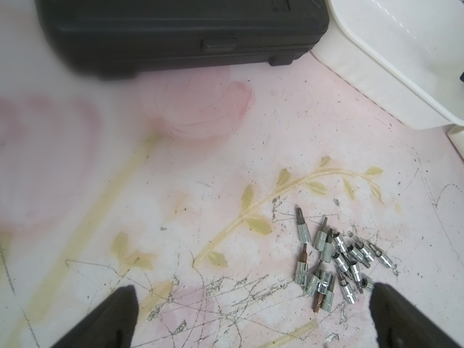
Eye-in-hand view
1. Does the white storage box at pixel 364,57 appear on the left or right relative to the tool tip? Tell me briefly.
The white storage box at pixel 364,57? right.
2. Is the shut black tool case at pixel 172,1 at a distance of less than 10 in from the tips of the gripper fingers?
Yes.
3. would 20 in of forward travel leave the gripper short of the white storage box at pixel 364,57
No.
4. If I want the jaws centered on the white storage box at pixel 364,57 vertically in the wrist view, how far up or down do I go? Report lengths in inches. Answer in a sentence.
Go 2.3 in up.
